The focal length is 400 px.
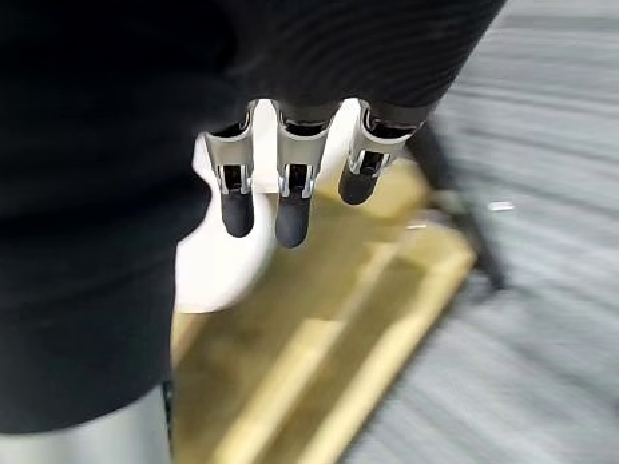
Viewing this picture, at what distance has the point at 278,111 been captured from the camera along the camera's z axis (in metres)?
0.113

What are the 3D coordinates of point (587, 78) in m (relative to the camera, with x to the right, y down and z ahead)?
(0.416, -0.230, 0.668)

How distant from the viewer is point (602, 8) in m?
0.695

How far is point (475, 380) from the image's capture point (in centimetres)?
57.6

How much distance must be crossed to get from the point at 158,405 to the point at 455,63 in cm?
7.4

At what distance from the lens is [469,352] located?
594 millimetres

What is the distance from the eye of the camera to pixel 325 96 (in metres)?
0.070

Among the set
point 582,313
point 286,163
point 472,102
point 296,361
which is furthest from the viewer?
point 472,102

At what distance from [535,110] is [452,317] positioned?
35.7cm

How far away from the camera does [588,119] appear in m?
0.642

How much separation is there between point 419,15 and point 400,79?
0.013 meters

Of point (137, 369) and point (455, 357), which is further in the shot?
point (455, 357)

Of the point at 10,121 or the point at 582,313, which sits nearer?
the point at 10,121

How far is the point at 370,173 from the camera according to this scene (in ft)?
0.502

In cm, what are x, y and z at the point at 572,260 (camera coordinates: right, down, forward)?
(34.7, 3.9, 57.6)

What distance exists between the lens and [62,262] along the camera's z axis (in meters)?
0.043

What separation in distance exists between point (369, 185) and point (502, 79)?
0.703 metres

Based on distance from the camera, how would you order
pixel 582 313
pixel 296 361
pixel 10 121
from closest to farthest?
pixel 10 121 < pixel 296 361 < pixel 582 313

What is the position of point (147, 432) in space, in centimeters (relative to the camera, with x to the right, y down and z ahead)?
(-2.4, 3.0, 5.7)

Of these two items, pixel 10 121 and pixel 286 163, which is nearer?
pixel 10 121

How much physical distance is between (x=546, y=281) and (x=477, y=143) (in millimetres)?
262

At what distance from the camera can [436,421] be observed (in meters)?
0.580

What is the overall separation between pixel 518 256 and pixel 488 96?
0.299 m
